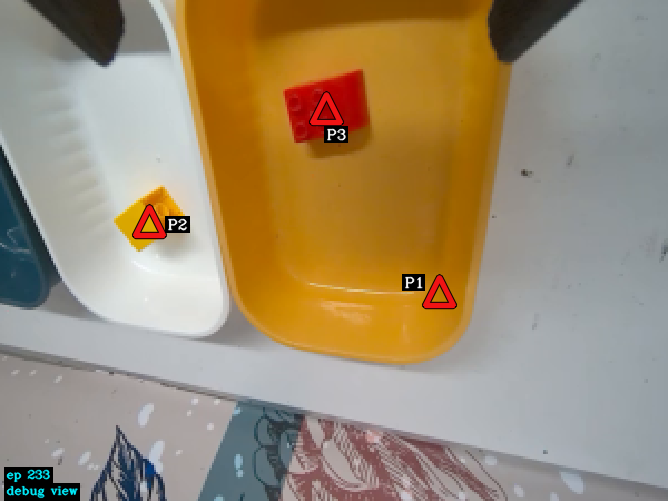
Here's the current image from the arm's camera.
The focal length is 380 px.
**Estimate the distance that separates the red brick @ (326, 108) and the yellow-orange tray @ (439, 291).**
5.7 inches

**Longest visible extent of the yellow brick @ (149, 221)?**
1.9 inches

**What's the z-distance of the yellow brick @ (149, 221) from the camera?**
12.2 inches

